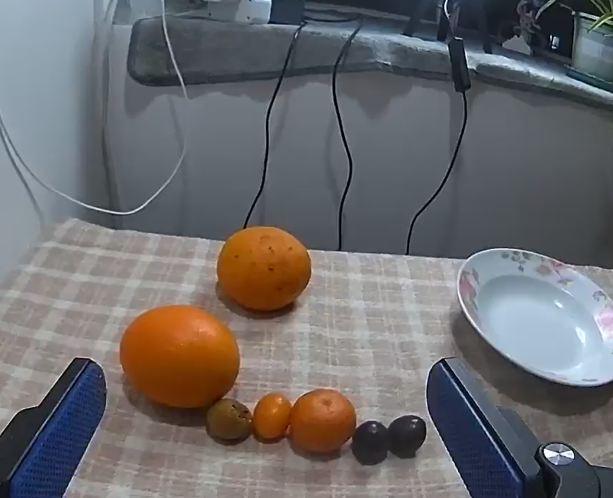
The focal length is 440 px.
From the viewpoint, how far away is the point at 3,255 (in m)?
0.33

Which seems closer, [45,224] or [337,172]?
[45,224]

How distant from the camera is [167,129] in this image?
1.777 ft

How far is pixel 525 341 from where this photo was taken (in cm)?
33.9

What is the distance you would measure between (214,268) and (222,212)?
9.24 inches

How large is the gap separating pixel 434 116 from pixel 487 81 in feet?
0.29

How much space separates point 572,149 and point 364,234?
348 millimetres

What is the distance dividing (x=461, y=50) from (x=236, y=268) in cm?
38.6

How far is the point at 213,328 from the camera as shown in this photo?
255mm

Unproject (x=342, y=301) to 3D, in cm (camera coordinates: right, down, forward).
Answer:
(3.0, 4.4, 37.2)

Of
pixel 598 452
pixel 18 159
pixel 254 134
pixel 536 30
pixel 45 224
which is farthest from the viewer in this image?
pixel 536 30

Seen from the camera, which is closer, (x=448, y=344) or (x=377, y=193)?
(x=448, y=344)

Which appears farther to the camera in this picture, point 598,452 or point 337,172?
point 337,172

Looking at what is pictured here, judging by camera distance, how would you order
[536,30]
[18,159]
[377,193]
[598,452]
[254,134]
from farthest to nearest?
[536,30], [377,193], [254,134], [18,159], [598,452]

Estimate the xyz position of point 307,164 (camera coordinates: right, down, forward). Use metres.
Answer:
(0.002, -0.111, 0.577)

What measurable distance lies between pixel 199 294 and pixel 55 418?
11.02 inches

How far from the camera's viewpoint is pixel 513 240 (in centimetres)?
65.0

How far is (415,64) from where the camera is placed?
0.50 m

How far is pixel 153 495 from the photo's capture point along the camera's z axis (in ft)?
0.67

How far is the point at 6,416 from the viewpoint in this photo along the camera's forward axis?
22.0 cm

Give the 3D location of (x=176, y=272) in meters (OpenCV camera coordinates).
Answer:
(-0.114, 0.021, 0.377)

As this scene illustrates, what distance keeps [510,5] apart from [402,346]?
1223 mm

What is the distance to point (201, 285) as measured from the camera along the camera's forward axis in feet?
1.20
